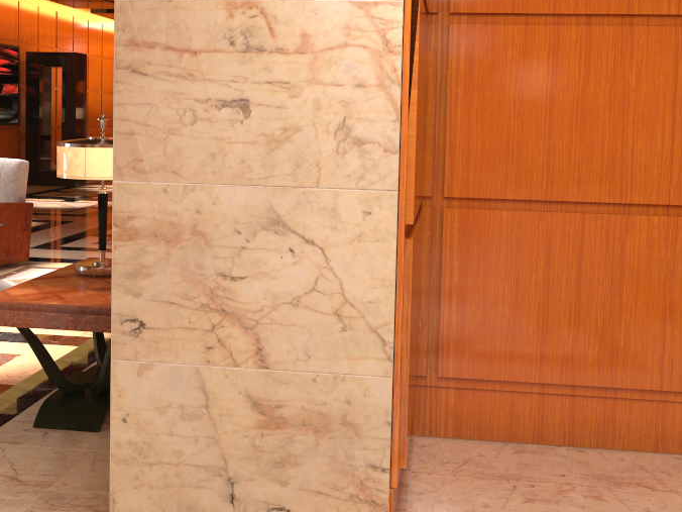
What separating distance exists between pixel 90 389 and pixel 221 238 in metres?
1.79

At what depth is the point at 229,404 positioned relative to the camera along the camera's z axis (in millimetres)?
2992

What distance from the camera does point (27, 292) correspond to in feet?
13.3

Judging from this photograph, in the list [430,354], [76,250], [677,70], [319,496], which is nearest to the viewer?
[319,496]

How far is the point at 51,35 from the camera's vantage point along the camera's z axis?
17.7 meters

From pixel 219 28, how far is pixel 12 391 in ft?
8.57

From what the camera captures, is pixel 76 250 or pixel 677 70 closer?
pixel 677 70

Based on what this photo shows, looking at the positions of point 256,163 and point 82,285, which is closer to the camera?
point 256,163

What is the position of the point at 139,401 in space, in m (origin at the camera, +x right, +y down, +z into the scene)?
(-0.67, 0.48, 3.03)

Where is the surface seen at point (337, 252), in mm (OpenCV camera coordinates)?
(-11, -11, 2871)

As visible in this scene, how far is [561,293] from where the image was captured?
3.92 m

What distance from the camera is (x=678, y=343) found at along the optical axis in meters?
3.89

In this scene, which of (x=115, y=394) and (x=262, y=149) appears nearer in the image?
(x=262, y=149)

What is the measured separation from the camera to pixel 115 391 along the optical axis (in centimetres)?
303

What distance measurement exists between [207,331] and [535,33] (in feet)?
6.29

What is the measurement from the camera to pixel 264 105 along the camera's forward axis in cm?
283

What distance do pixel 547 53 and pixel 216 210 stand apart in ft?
5.62

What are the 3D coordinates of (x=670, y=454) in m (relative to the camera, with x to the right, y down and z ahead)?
(1.43, 0.86, 4.00)

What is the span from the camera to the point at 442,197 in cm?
394

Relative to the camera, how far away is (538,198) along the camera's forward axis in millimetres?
3868

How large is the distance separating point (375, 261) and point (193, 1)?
102 centimetres

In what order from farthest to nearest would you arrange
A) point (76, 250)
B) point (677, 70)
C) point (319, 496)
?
point (76, 250)
point (677, 70)
point (319, 496)

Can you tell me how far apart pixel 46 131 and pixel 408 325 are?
50.1 ft
